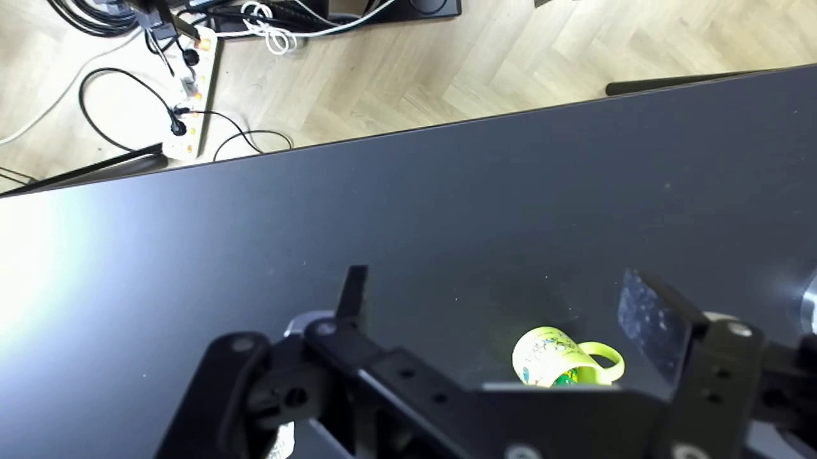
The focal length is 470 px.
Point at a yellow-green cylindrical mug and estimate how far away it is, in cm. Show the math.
Position in the image: (542, 356)
Edges: (512, 357), (622, 357)
Size in the image = 622 - 512 = 110 px
Physical size ~ 13.3 cm
Distance from the camera = focal length * physical size / size in the image = 470 * 13.3 / 110 = 56.8 cm
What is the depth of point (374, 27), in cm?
121.5
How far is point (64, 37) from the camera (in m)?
1.105
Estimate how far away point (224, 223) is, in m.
0.516
